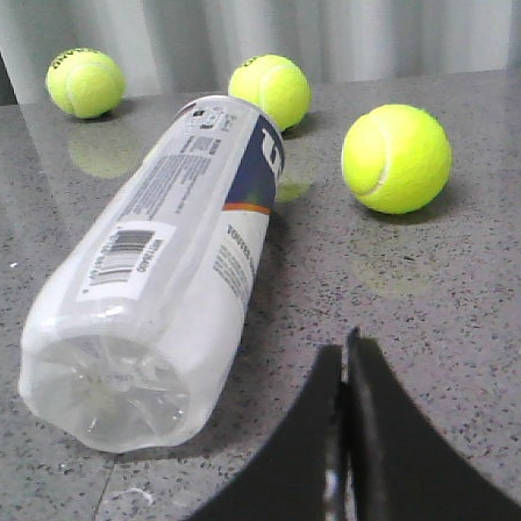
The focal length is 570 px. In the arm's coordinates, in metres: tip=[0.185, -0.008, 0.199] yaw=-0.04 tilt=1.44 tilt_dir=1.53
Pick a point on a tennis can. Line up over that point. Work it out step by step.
Tennis can: at (175, 266)
Spot straight below the gripper: below the picture
Offset right in the picture ≈ -0.063 m
Offset up in the picture ≈ 0.087 m
Picture right, in the arm's axes = (cos(yaw), sin(yaw)) = (cos(-0.04), sin(-0.04)) = (0.999, -0.040)
Picture up, in the arm's axes = (-sin(yaw), cos(yaw)) = (0.040, 0.999)
Move = offset right × picture right + offset up × picture up = -0.063 × (0.999, -0.040) + 0.087 × (0.040, 0.999) = (-0.059, 0.089) m
New position = tip + move = (0.185, -0.008) + (-0.059, 0.089) = (0.126, 0.081) m
Length of the move = √((-0.059)² + 0.089²) = 0.107 m
Lined up to begin with (within 0.02 m)? 0.107 ≥ 0.02, so no
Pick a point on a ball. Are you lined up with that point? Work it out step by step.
Ball: at (395, 158)
Spot straight below the gripper: below the picture
Offset right in the picture ≈ 0.027 m
Offset up in the picture ≈ 0.215 m
Picture right, in the arm's axes = (cos(yaw), sin(yaw)) = (cos(-0.04), sin(-0.04)) = (0.999, -0.040)
Picture up, in the arm's axes = (-sin(yaw), cos(yaw)) = (0.040, 0.999)
Move = offset right × picture right + offset up × picture up = 0.027 × (0.999, -0.040) + 0.215 × (0.040, 0.999) = (0.036, 0.214) m
New position = tip + move = (0.185, -0.008) + (0.036, 0.214) = (0.221, 0.206) m
Length of the move = √(0.036² + 0.214²) = 0.217 m
Lined up (within 0.02 m)? 0.217 ≥ 0.02, so no
